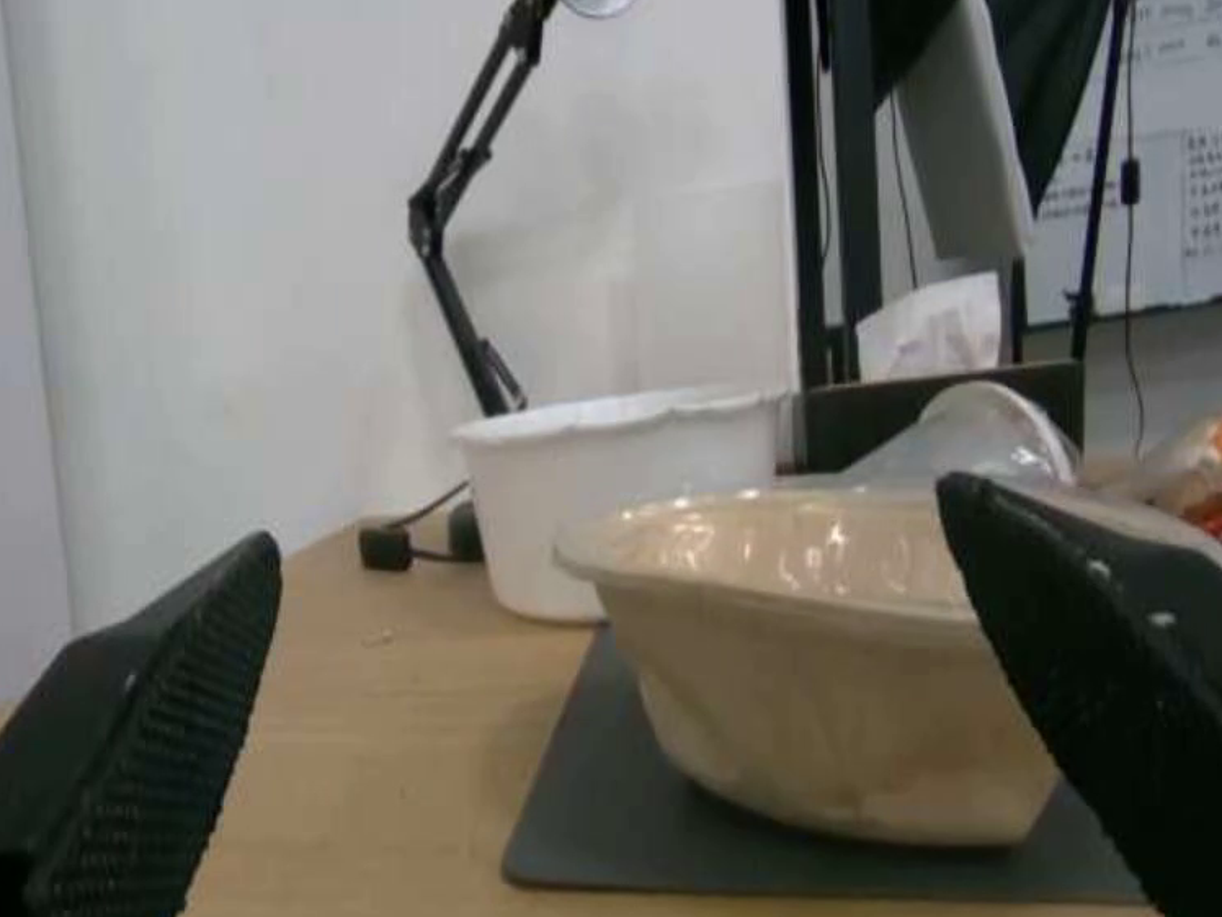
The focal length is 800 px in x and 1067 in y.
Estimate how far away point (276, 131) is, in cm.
89.7
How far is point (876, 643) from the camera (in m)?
0.205
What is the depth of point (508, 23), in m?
0.640
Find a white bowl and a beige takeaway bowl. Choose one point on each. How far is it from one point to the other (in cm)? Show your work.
White bowl: at (546, 466), depth ≈ 44.7 cm
Beige takeaway bowl: at (817, 667), depth ≈ 21.7 cm
Gap in the image plane ≈ 8.1 cm
Depth gap = 44.7 - 21.7 = 23.0 cm
Distance = √(gap in the image plane² + depth gap²) = √(8.1² + 23.0²) = 24.4 cm
